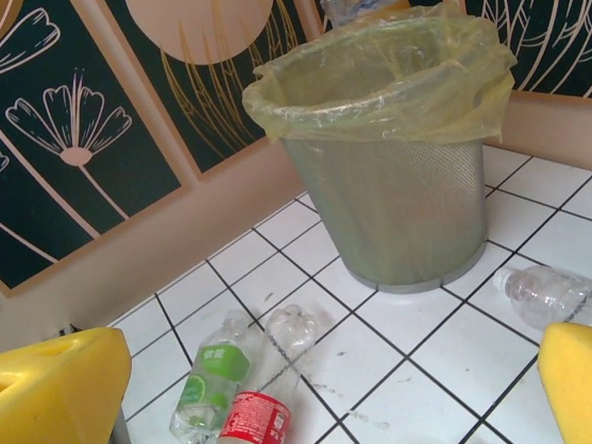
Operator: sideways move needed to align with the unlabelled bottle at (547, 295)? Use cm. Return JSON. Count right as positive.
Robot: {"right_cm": 23.4}
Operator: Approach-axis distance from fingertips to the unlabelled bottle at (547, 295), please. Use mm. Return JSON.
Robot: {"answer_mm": 280}
